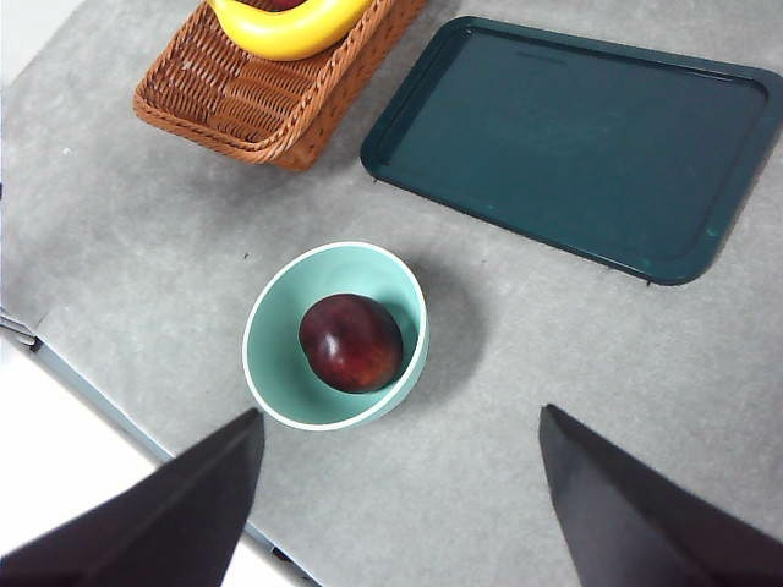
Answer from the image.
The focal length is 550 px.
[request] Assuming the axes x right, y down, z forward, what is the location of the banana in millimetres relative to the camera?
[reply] (-95, -218, 472)
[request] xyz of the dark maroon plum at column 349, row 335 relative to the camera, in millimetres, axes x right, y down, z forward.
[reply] (-30, 26, 323)
